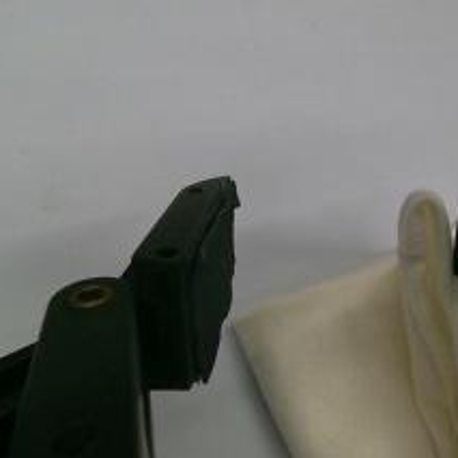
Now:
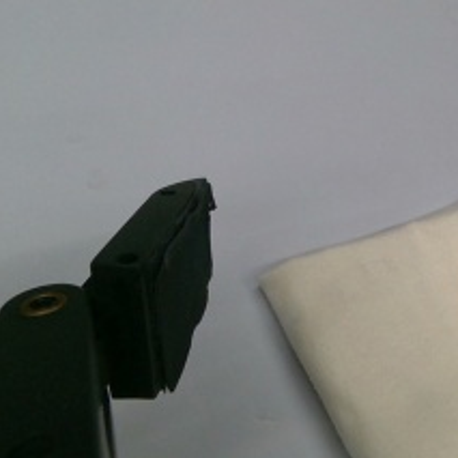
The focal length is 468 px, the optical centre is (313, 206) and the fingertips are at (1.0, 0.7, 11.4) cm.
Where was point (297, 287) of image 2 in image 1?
[274, 333]
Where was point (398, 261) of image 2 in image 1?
[380, 295]
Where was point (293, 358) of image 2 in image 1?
[267, 415]
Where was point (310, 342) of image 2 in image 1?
[285, 399]
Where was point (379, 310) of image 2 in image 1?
[360, 356]
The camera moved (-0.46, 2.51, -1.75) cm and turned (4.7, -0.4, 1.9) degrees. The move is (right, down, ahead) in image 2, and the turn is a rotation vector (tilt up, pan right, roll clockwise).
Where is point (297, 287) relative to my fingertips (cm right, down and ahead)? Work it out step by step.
Same point in image 1: (274, 333)
Lens distortion: small
With the camera's turn undone = (274, 333) rotated by (-4.7, 0.4, -1.9) degrees = (281, 376)
Disparity in y = 376 − 287 = 89 px
Pixels from centre = 376 − 206 = 170 px
Depth = (focal length × move down − pixels from centre × move ahead) / disparity = (468 × 2.51 − 170 × (-1.75)) / 89 = (1174.68 − (-297.5)) / 89 = 1472.18 / 89 = 16.5 cm
Right of the camera = (x − centre x) × depth / focal length = (297 − 313) × 16.5 / 468 = -0.6 cm
Down from the camera = (y − centre y) × depth / focal length = (287 − 206) × 16.5 / 468 = 2.9 cm
From the fingertips = (right, down, depth) − fingertips = (-0.6, 2.9, 16.5) − (1.0, 0.7, 11.4) = (-1.6, 2.2, 5.1) cm
Is that point where the fingertips would close? no
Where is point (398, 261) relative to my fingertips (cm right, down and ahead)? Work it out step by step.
Same point in image 1: (380, 295)
Lens distortion: small
With the camera's turn undone = (380, 295) rotated by (-4.7, 0.4, -1.9) degrees = (388, 333)
Disparity in y = 333 − 261 = 72 px
Pixels from centre = 333 − 206 = 127 px
Depth = (focal length × move down − pixels from centre × move ahead) / disparity = (468 × 2.51 − 127 × (-1.75)) / 72 = (1174.68 − (-222.25)) / 72 = 1396.93 / 72 = 19.4 cm
Right of the camera = (x − centre x) × depth / focal length = (398 − 313) × 19.4 / 468 = 3.5 cm
Down from the camera = (y − centre y) × depth / focal length = (261 − 206) × 19.4 / 468 = 2.3 cm
From the fingertips = (right, down, depth) − fingertips = (3.5, 2.3, 19.4) − (1.0, 0.7, 11.4) = (2.5, 1.6, 8.0) cm
Is that point where the fingertips would close? no
